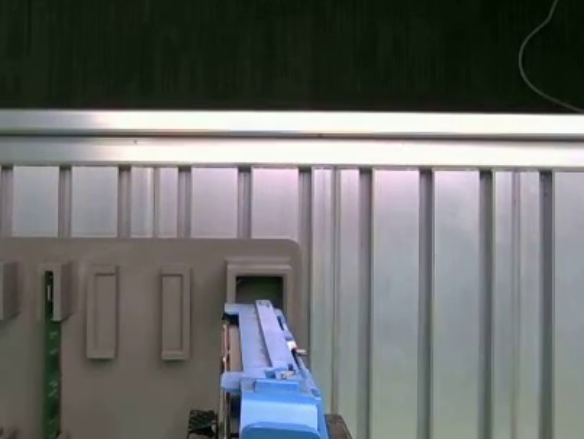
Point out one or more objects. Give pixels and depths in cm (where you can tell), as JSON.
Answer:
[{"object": "ribbed table", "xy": [493, 313], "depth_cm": 39.5}, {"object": "slotted holder", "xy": [144, 342], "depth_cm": 36.4}, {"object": "disk", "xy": [264, 365]}, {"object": "green strip", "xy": [54, 380], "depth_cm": 35.1}]

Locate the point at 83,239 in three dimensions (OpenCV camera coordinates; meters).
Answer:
(-0.134, 0.013, 0.359)

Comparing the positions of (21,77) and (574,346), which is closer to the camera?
(574,346)

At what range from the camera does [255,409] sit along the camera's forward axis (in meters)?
0.13

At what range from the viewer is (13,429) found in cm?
35.9

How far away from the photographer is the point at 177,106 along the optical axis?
1.18m

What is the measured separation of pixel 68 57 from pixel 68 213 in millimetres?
917

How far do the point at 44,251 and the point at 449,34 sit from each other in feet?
3.56

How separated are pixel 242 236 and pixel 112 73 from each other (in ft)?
3.00

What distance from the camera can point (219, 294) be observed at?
36.8cm

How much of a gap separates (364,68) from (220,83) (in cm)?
30.3

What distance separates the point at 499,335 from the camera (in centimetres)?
39.6

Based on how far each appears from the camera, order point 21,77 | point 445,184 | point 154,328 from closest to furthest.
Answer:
point 154,328, point 445,184, point 21,77

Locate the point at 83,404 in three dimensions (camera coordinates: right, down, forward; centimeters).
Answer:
(-13.4, 12.0, 36.2)

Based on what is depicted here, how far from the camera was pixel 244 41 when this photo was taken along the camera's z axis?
1.19 meters

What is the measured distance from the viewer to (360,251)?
38.6 cm

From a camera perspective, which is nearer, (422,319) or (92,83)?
(422,319)

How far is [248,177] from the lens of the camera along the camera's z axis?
1.242 ft
